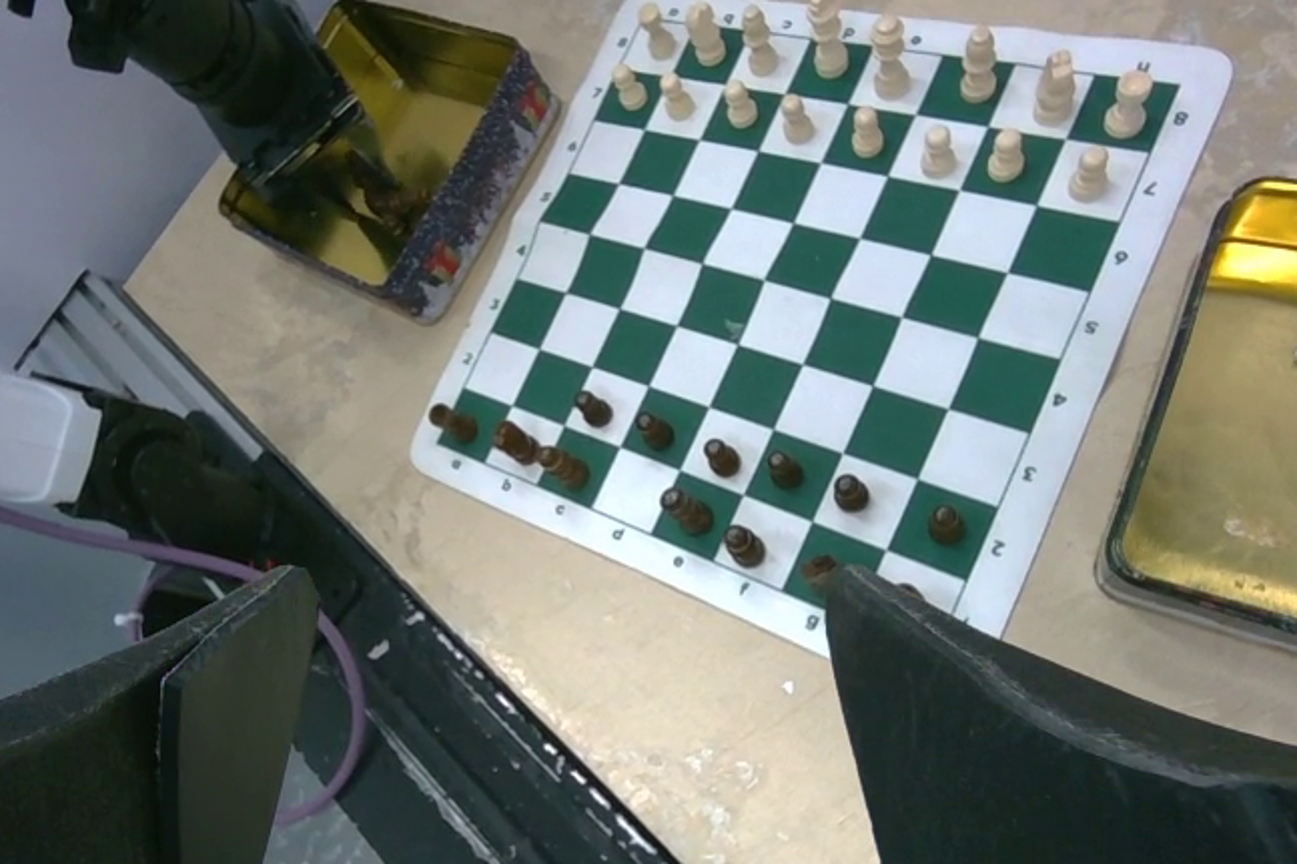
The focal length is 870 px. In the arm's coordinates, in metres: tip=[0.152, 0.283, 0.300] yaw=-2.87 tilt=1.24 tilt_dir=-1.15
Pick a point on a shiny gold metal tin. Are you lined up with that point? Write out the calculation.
Shiny gold metal tin: at (1259, 530)
Spot straight below the gripper: (823, 701)
Offset right in the picture ≈ 0.180 m
Offset up in the picture ≈ 0.061 m
Picture right, in the arm's axes = (cos(yaw), sin(yaw)) = (cos(-2.87), sin(-2.87)) = (-0.963, -0.268)
Picture up, in the arm's axes = (-sin(yaw), cos(yaw)) = (0.268, -0.963)
Move = offset right × picture right + offset up × picture up = 0.180 × (-0.963, -0.268) + 0.061 × (0.268, -0.963) = (-0.157, -0.107) m
Target = tip + move = (0.152, 0.283) + (-0.157, -0.107) = (-0.005, 0.176) m
Distance to move = √((-0.157)² + (-0.107)²) = 0.190 m
Lined up (within 0.02 m)? 0.190 ≥ 0.02, so no
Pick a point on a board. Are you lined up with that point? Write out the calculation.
Board: at (858, 315)
Spot straight below the gripper: (823, 701)
Offset right in the picture ≈ 0.035 m
Offset up in the picture ≈ 0.189 m
Picture right, in the arm's axes = (cos(yaw), sin(yaw)) = (cos(-2.87), sin(-2.87)) = (-0.963, -0.268)
Picture up, in the arm's axes = (-sin(yaw), cos(yaw)) = (0.268, -0.963)
Move = offset right × picture right + offset up × picture up = 0.035 × (-0.963, -0.268) + 0.189 × (0.268, -0.963) = (0.017, -0.191) m
Target = tip + move = (0.152, 0.283) + (0.017, -0.191) = (0.169, 0.092) m
Distance to move = √(0.017² + (-0.191)²) = 0.192 m
Lined up (within 0.02 m)? 0.192 ≥ 0.02, so no
